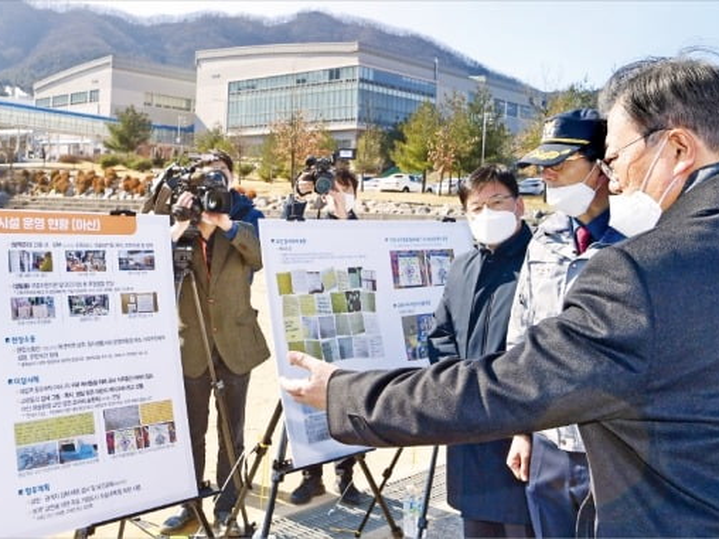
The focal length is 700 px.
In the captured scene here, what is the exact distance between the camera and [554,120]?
2.87 m

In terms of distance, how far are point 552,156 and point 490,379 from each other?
1.66 metres

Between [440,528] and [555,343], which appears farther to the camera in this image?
[440,528]

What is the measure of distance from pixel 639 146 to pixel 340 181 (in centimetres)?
320

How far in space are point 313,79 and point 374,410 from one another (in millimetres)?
69718

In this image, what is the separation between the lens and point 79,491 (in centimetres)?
236

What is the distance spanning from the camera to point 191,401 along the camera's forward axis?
12.3 feet

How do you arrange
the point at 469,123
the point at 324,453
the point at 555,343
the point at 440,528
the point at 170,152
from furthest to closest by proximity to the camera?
the point at 170,152 → the point at 469,123 → the point at 440,528 → the point at 324,453 → the point at 555,343

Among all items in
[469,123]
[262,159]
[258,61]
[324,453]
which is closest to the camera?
[324,453]

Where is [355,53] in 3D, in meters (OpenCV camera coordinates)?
(-0.35, -20.60, 66.67)

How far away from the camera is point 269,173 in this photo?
39903 mm

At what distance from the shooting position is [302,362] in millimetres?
1624

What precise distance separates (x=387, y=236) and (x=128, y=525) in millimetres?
2081

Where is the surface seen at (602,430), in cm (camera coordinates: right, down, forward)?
(45, 30, 133)

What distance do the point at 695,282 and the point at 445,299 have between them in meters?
2.03

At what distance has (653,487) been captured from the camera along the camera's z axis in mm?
1270

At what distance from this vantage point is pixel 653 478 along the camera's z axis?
1.27 metres

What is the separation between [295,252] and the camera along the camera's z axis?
3168mm

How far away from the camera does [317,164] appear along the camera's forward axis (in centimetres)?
414

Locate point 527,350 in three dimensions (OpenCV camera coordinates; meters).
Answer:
(0.31, 0.15, 1.29)

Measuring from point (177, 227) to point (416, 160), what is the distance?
32680mm

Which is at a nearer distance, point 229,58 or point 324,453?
point 324,453

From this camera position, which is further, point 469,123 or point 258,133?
point 258,133
